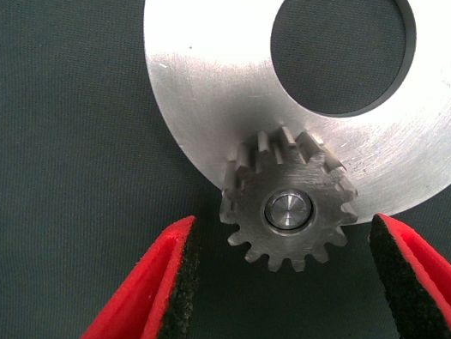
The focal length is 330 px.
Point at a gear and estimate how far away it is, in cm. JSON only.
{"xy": [290, 208], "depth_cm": 9.8}
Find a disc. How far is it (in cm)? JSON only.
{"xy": [212, 67], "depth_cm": 11.3}
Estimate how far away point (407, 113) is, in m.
0.119
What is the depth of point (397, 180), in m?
0.125
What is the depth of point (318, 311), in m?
0.148
